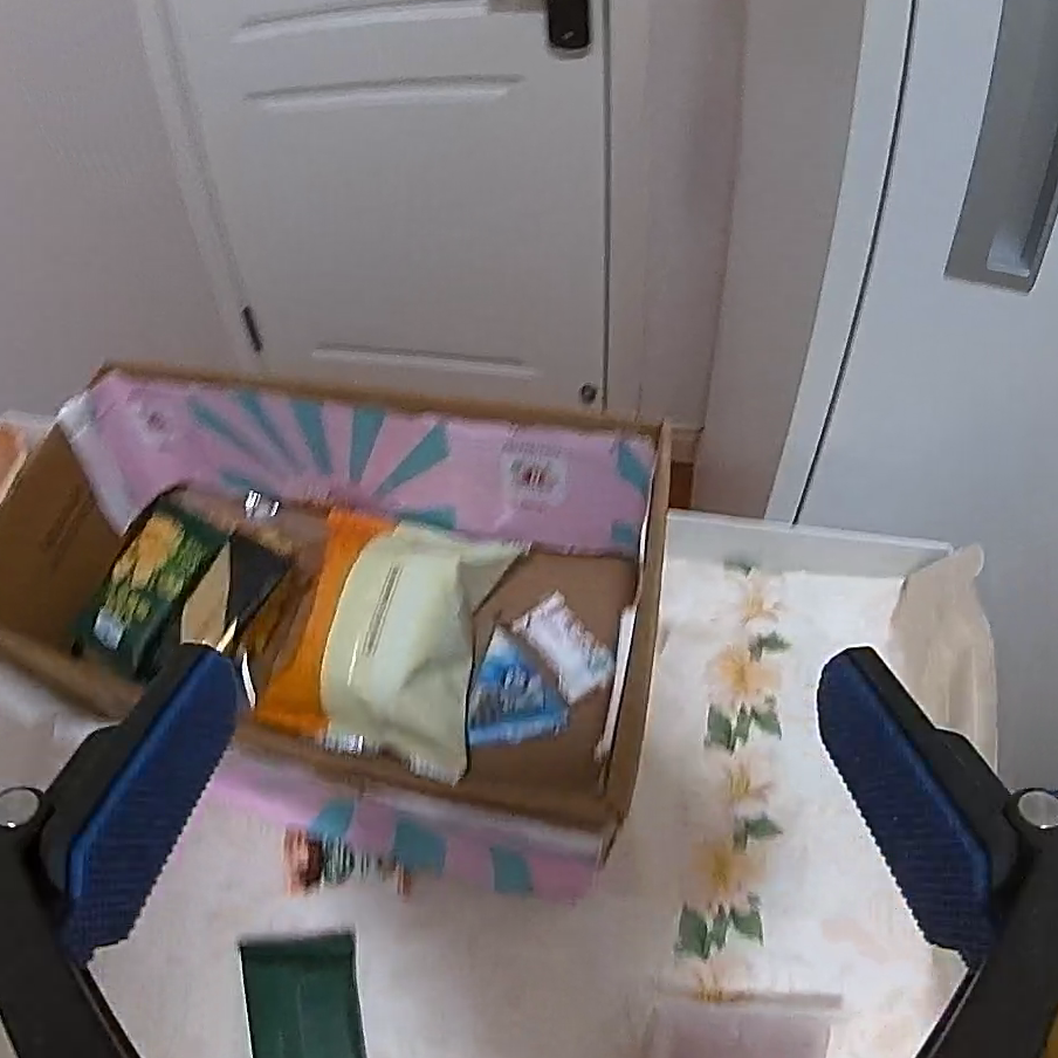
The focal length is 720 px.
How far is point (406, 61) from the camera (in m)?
0.979
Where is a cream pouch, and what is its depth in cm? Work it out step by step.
Pixel: (400, 650)
Endpoints: (332, 624), (473, 661)
Apparent size = √((473 - 332)² + (661 - 624)²) = 146 px
True size ≈ 6.3 cm
Distance from the camera = focal length × true size / apparent size = 720 × 6.3 / 146 = 31.1 cm
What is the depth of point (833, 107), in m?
0.258
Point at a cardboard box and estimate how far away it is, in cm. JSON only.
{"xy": [42, 555], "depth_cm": 31.2}
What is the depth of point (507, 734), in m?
0.301
